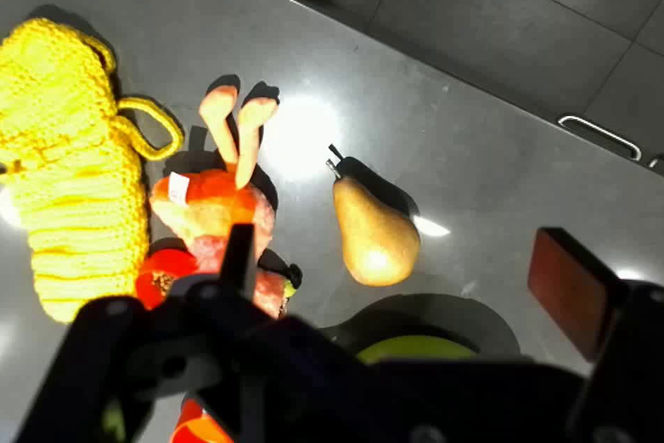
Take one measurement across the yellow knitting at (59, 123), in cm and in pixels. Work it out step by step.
True size ~ 22.6 cm
Edges: (10, 33), (138, 268)
Apparent size = sqrt((138 - 10)**2 + (268 - 33)**2) = 268 px
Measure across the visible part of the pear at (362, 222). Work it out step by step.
True size ~ 5.6 cm
Edges: (339, 227), (404, 216)
Apparent size = sqrt((404 - 339)**2 + (227 - 216)**2) = 66 px
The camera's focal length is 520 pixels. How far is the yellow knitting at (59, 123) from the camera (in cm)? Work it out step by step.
Depth = focal length * true size / apparent size = 520 * 22.6 / 268 = 43.9 cm
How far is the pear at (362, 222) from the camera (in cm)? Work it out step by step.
Depth = focal length * true size / apparent size = 520 * 5.6 / 66 = 44.1 cm
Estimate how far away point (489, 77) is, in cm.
134.8
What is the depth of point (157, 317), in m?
0.113
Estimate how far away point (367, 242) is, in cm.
42.3
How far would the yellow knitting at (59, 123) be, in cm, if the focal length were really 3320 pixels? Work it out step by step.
Depth = focal length * true size / apparent size = 3320 * 22.6 / 268 = 280.0 cm
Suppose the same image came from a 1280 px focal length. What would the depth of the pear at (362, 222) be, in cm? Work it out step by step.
Depth = focal length * true size / apparent size = 1280 * 5.6 / 66 = 108.6 cm
